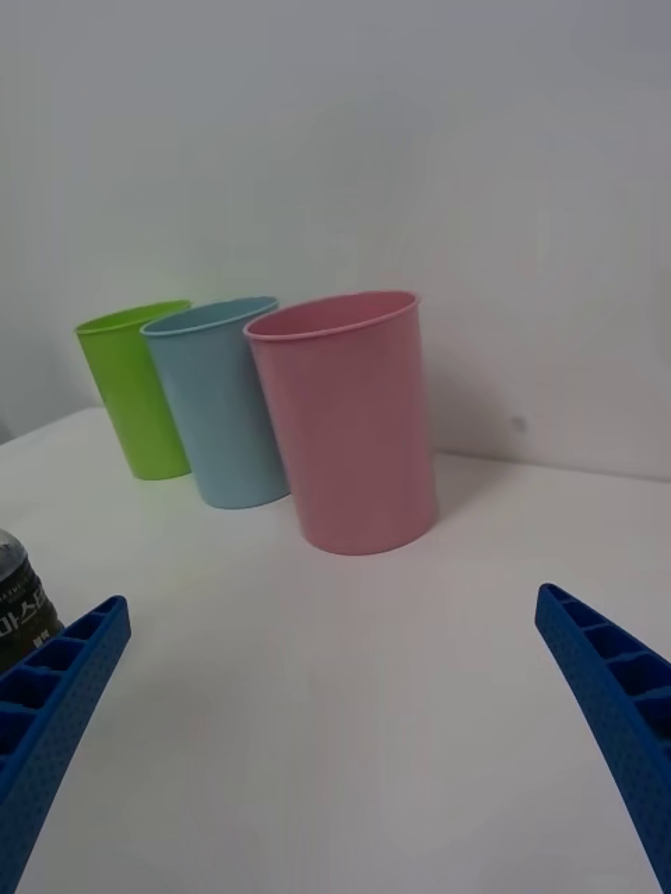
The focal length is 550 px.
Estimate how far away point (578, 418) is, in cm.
57.6
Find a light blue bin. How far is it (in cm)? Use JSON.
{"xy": [215, 396], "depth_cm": 59.7}
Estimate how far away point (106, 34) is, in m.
0.73
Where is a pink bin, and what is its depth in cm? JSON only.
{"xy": [345, 398], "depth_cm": 46.3}
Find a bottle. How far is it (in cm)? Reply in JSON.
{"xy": [27, 616], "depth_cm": 39.8}
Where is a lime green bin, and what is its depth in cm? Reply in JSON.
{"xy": [122, 368], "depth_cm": 70.8}
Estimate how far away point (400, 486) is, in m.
0.51
